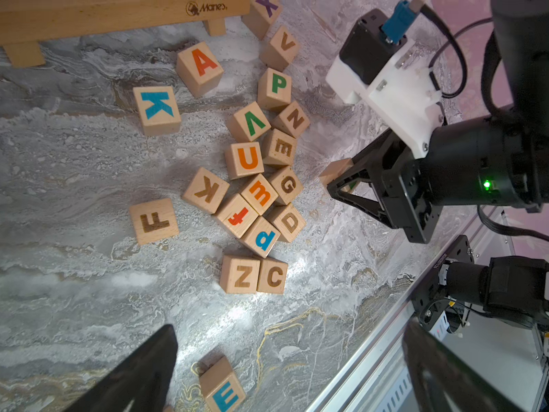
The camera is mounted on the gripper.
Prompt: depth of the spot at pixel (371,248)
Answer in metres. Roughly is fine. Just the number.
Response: 0.34

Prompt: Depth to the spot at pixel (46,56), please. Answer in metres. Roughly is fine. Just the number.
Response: 0.19

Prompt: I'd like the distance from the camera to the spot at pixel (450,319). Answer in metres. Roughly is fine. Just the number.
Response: 0.42

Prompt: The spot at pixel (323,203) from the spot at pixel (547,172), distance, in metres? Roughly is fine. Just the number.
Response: 0.21

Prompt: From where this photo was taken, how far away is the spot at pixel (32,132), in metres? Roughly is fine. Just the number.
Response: 0.19

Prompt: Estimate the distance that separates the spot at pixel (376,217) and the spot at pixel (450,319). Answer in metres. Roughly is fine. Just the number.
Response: 0.36

